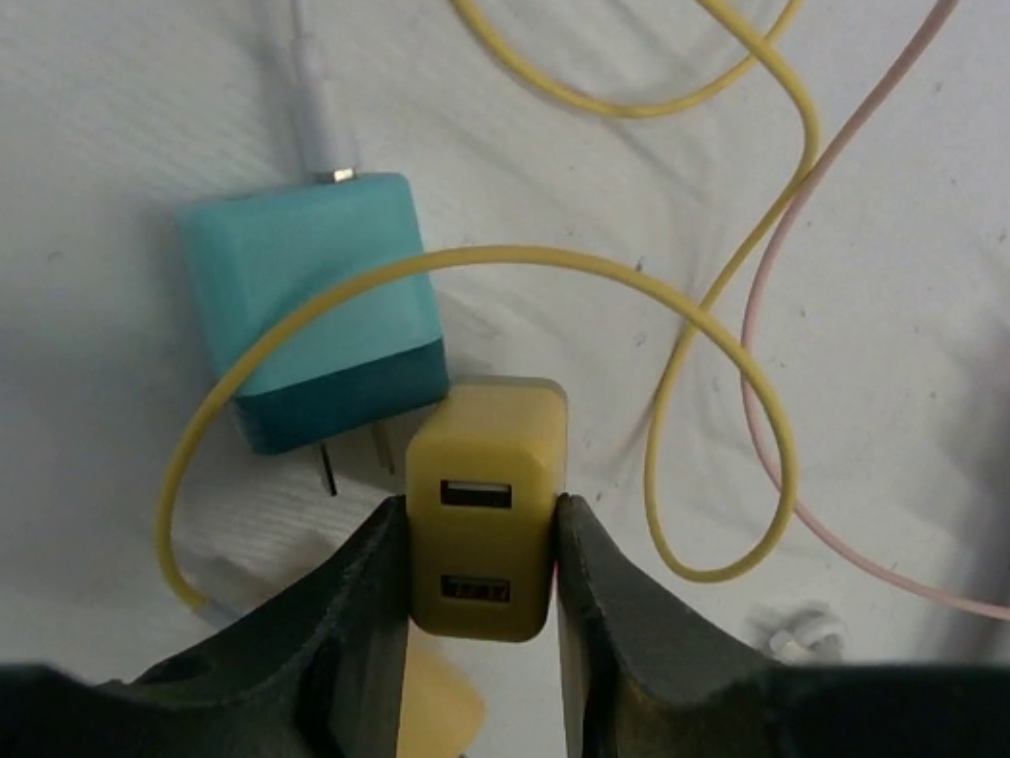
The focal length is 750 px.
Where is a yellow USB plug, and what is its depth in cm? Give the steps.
Pixel: (485, 539)
Edge pixels: (406, 509), (555, 509)
Size in pixels = 555 - 406 = 149 px
Real size ≈ 2.5 cm
Distance = focal length * real size / size in pixels = 750 * 2.5 / 149 = 12.6 cm
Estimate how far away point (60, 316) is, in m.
0.133
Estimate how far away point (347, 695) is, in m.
0.077
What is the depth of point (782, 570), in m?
0.262
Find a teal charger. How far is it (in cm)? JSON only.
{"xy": [335, 341], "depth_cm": 13.2}
